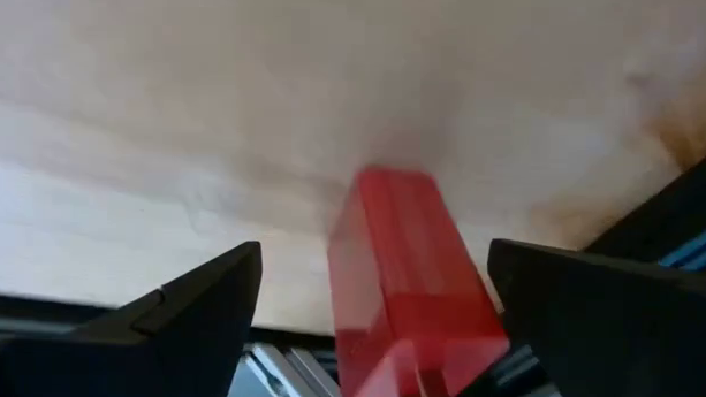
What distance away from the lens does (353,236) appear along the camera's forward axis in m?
0.110

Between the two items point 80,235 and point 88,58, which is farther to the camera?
point 80,235

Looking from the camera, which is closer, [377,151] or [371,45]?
[371,45]

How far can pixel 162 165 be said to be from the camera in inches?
4.07

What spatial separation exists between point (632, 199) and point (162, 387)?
158mm

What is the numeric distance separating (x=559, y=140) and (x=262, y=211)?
0.095m

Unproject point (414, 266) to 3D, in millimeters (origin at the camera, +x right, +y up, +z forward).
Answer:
(14, -16, 89)

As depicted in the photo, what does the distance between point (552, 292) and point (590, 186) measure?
0.223ft

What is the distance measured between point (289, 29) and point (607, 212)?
13.2cm

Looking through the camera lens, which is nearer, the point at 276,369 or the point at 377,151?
the point at 377,151

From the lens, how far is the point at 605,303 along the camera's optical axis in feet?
0.223

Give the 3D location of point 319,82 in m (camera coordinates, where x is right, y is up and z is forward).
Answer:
(-0.008, 0.029, 0.092)

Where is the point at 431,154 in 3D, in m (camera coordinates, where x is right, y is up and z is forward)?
(0.023, 0.013, 0.113)

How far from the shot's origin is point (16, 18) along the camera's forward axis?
0.244ft

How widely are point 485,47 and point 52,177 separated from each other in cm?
12.0

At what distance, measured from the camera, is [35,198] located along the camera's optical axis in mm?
106

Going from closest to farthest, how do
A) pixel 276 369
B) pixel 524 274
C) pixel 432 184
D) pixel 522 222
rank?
pixel 524 274
pixel 432 184
pixel 522 222
pixel 276 369

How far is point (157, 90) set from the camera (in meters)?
0.088

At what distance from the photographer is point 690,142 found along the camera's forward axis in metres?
0.122

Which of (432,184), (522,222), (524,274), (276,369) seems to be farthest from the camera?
(276,369)

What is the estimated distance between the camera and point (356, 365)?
0.097 metres

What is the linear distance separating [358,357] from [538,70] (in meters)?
0.087

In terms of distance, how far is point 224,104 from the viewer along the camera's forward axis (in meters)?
0.093
